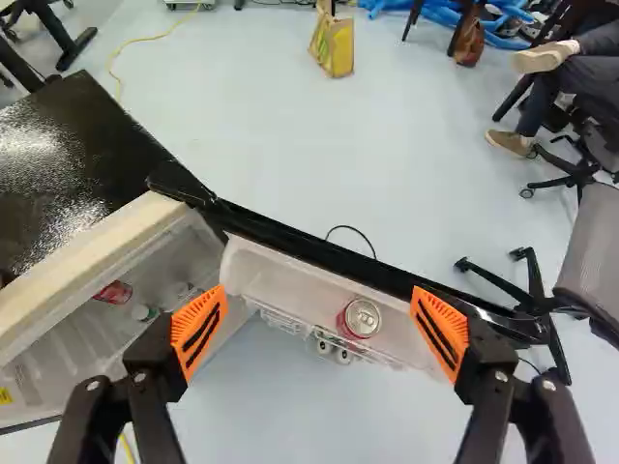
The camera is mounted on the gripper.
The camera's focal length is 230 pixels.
Input: What's nearer the camera in this picture, the red can at (362, 318) or the spot at pixel (169, 279)?
Output: red can at (362, 318)
Input: Which is closer to the camera if you compare the spot at pixel (378, 269) and the spot at pixel (434, 108)?
Output: spot at pixel (378, 269)
Input: What's the distance from my viewpoint to the spot at pixel (382, 145), in meters?
Output: 1.518
Input: Depth reading at the spot at pixel (318, 184), in meters?
Output: 1.349
Input: Could you check which is nearer to the camera, the spot at pixel (455, 334) or the spot at pixel (540, 150)?
Output: spot at pixel (455, 334)
